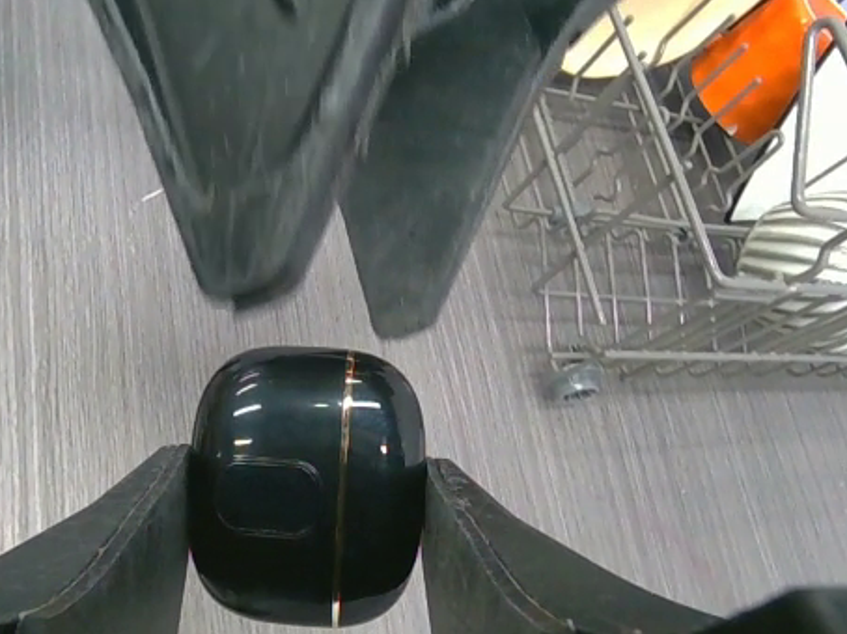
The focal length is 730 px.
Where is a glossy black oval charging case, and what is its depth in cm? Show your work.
Pixel: (308, 463)
Edges: (306, 349), (306, 623)
Span in pixels = 623 − 349 = 274 px
Physical span ≈ 5.1 cm
Depth = focal length × physical span ÷ span in pixels = 730 × 5.1 ÷ 274 = 13.6 cm
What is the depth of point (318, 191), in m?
0.088
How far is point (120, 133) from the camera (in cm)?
42.7
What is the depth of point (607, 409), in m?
0.484
